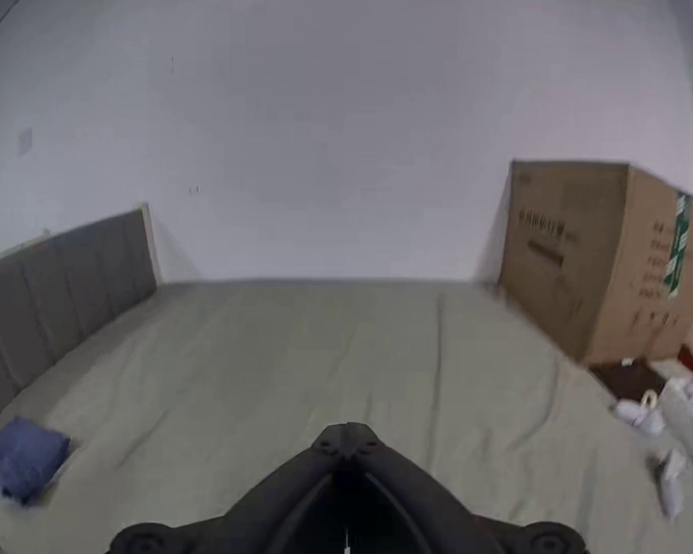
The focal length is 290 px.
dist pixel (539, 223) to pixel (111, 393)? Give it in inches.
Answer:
49.7 inches
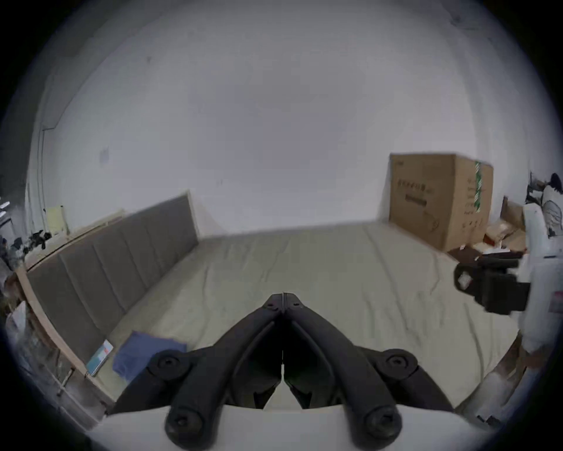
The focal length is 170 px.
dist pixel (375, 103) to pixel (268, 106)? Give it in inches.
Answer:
29.8 inches
